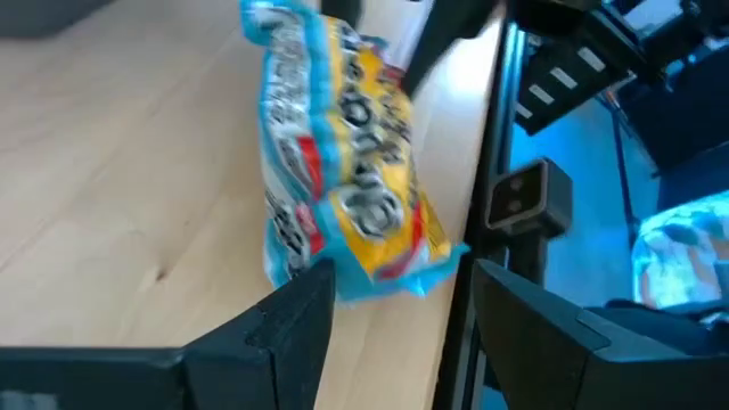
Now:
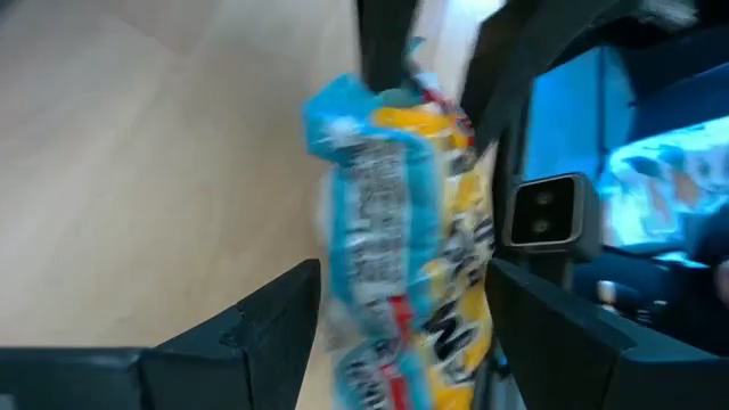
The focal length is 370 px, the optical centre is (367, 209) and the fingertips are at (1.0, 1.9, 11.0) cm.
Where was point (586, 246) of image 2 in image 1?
[553, 215]
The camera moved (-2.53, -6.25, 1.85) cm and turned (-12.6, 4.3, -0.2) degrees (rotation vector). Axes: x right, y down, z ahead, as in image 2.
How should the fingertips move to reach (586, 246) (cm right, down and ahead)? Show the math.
Match in image 1: (553, 215)
Lens distortion: small
Corrected for the turn = (553, 215) rotated by (12.6, -4.3, 0.2) degrees = (523, 134)
Parallax in y = 134 - 246 = -112 px
Pixels from centre = 134 - 209 = -75 px
Depth = (focal length · move down - pixels from centre · move ahead) / parallax = (370 · (-6.25) - (-75) · 1.85) / (-112) = (-2312.5 - (-138.75)) / (-112) = -2173.75 / (-112) = 19.4 cm
Right of the camera = (x - centre x) · depth / focal length = (586 - 367) · 19.4 / 370 = 11.5 cm
Down from the camera = (y - centre y) · depth / focal length = (246 - 209) · 19.4 / 370 = 1.9 cm
Offset = (right, down, depth) - fingertips = (11.5, 1.9, 19.4) - (1.0, 1.9, 11.0) = (10.5, 0.0, 8.4) cm
Between the fingers? no
